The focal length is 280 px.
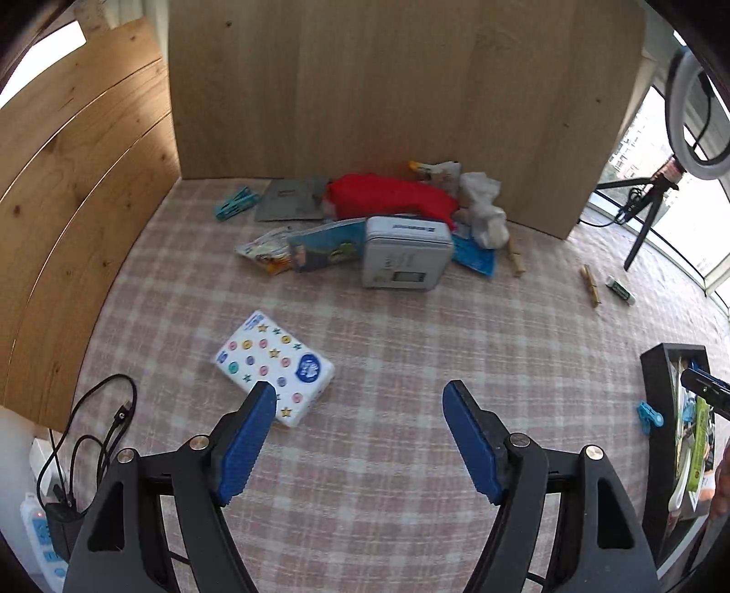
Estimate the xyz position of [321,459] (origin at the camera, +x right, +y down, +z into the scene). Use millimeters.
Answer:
(-28, 107, 179)

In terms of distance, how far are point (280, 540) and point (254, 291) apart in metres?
0.207

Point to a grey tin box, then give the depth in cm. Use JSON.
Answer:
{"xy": [406, 260], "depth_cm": 20.9}

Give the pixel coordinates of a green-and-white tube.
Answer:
(621, 290)

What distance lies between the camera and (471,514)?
0.163 m

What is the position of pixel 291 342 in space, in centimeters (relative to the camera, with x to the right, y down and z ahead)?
(-4.8, 2.3, 19.0)

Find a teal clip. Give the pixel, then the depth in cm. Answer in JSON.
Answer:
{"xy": [237, 203], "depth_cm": 26.7}

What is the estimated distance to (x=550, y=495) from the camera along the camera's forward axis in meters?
0.168

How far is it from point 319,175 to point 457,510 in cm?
35.8

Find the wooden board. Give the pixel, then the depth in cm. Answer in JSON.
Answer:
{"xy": [388, 91], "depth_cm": 21.4}

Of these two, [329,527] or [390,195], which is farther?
[390,195]

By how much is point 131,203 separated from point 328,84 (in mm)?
259

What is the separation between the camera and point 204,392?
190 mm

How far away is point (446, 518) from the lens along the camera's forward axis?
0.162 metres

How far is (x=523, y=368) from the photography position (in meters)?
0.223

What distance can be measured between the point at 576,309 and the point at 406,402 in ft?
0.789

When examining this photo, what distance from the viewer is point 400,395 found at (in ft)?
0.676

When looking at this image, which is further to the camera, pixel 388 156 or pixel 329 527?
pixel 388 156

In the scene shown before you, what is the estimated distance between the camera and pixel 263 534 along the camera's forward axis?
145 mm

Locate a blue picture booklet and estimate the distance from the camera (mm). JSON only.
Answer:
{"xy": [326, 249], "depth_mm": 220}

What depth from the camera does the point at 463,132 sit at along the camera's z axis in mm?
236
